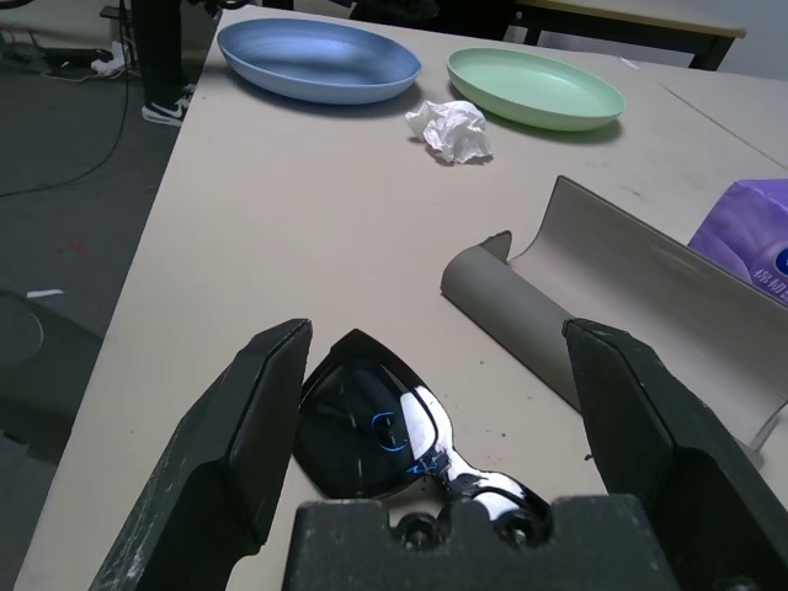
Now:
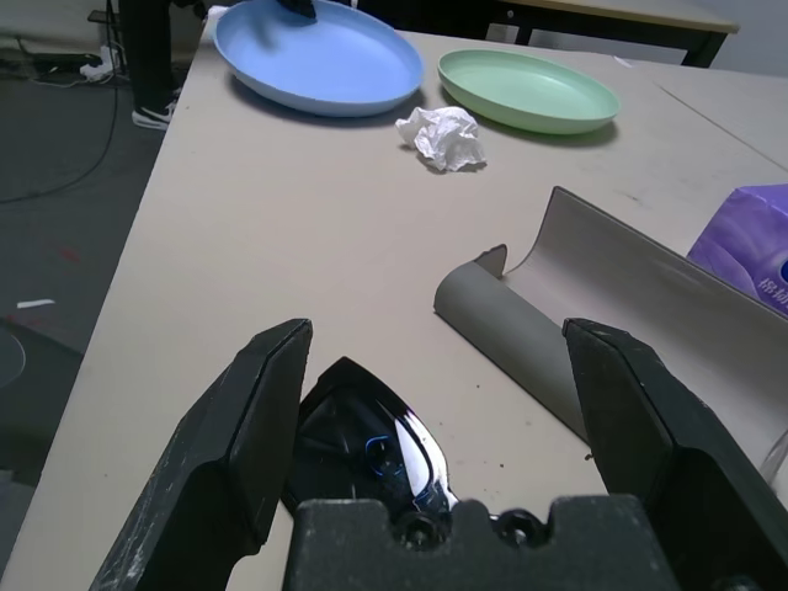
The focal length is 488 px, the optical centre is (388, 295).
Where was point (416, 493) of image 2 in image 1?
[422, 452]
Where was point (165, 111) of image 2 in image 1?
[175, 107]
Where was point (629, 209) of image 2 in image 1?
[632, 203]
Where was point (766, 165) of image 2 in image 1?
[768, 165]
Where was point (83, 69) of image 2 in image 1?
[94, 64]
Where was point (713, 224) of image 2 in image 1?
[712, 216]
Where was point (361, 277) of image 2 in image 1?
[371, 260]
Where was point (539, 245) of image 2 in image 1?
[543, 233]
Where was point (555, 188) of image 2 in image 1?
[559, 178]
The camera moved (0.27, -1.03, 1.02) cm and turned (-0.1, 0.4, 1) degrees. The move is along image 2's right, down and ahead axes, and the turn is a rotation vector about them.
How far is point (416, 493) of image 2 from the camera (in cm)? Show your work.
Same point in image 1: (422, 452)
Lens distortion: small
Without the rotation = (422, 452) rotated by (0.1, -0.4, -1) degrees = (421, 450)
Shift in y = 450 - 493 = -43 px
Pixels from centre = 450 - 295 = 155 px
Depth = (focal length * move down - pixels from centre * move ahead) / shift = (488 * (-1.03) - 155 * 1.02) / (-43) = (-502.64 - 158.1) / (-43) = -660.74 / (-43) = 15.4 cm
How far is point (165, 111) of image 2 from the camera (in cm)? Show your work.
Same point in image 1: (175, 107)
Lens distortion: small
Without the rotation = (175, 107) rotated by (0.1, -0.4, -1) degrees = (168, 109)
Shift in x = 168 - 165 = 3 px, too small to triangulate
Estimated depth ~ 163.5 cm
